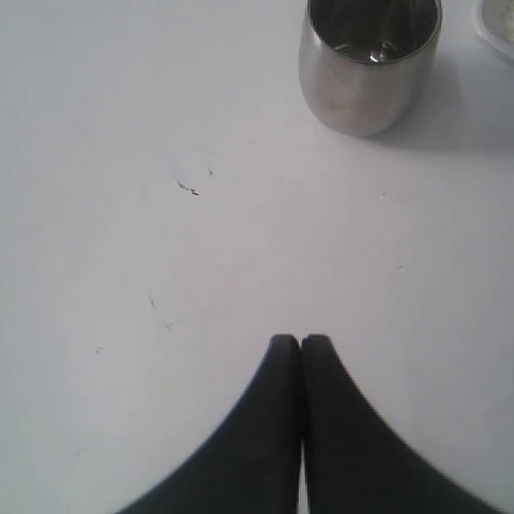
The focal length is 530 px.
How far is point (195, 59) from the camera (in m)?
0.353
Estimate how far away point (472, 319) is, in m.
0.288
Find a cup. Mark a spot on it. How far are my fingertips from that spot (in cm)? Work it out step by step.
Where the fingertips would meet: pixel (298, 373), depth ≈ 12.0 cm
Cup: pixel (365, 64), depth ≈ 25.6 cm
Forward = object depth - fingertip depth = 25.6 - 12.0 = 13.6 cm
Right of the fingertips ≈ 3.4 cm
Down from the fingertips ≈ -11.3 cm
Straight-line distance = √(forward² + right² + down²) = √(13.6² + 3.4² + (-11.3)²) = 18.0 cm
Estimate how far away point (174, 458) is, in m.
0.258
